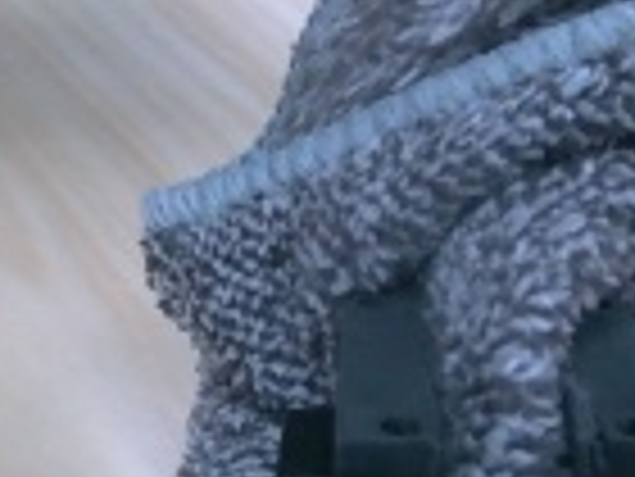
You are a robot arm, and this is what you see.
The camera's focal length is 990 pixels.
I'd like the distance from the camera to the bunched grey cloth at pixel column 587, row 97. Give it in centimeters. 9.2 cm
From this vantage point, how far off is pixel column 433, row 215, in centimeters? 9.6 cm
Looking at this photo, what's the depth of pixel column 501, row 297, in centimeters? 9.0 cm
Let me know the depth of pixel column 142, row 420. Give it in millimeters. 171 mm
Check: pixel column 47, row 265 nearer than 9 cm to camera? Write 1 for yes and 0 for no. 0
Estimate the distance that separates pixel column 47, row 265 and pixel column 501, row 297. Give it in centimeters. 12.3 cm
